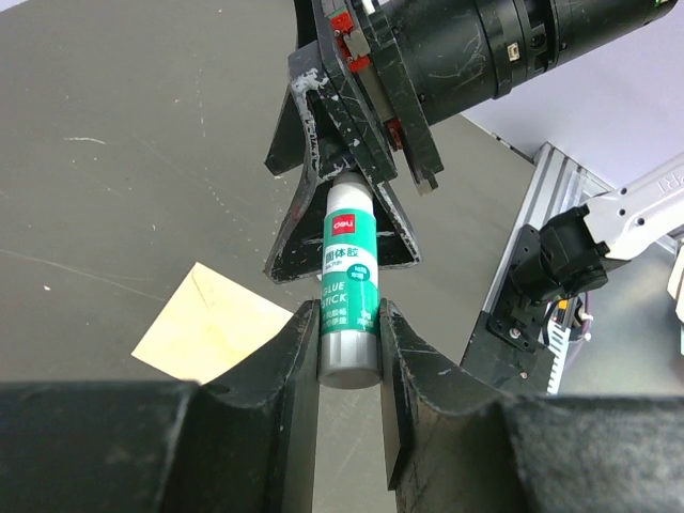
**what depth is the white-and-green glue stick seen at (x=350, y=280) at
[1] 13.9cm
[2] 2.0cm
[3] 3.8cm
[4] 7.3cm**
1

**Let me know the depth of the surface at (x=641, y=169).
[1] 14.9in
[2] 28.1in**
2

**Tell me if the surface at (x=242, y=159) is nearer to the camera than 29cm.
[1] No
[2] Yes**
1

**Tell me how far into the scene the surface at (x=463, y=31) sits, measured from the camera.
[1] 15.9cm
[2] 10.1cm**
1

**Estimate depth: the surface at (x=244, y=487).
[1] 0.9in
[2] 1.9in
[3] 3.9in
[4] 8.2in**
2

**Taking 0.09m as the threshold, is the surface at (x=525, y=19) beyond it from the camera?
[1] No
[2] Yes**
2

